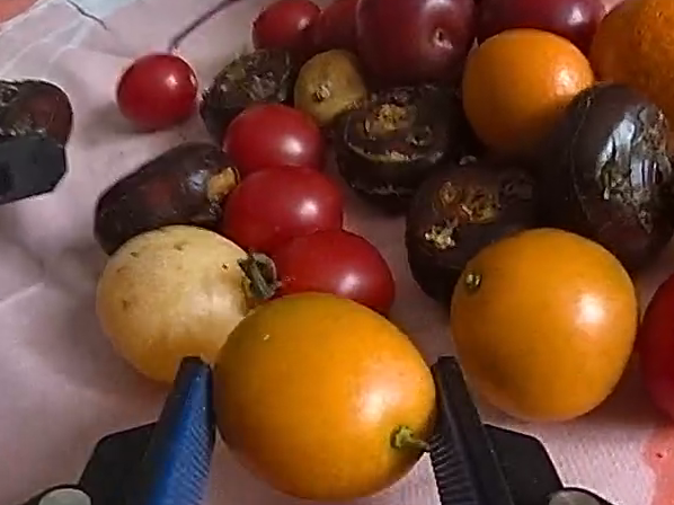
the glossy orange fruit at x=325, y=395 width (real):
0.04 metres
